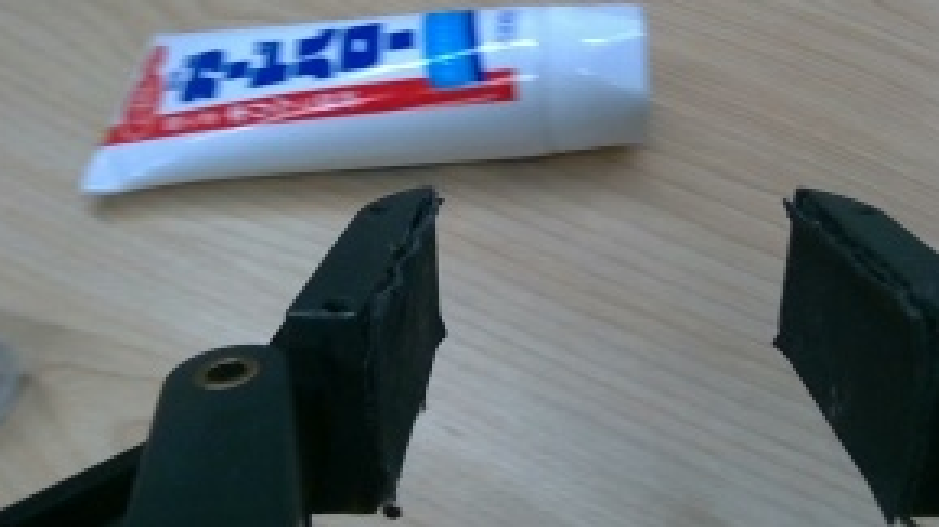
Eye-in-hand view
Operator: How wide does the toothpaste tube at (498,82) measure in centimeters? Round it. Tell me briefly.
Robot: 4 centimetres, roughly.
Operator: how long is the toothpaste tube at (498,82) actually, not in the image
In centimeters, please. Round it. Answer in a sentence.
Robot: It comes to about 14 centimetres.
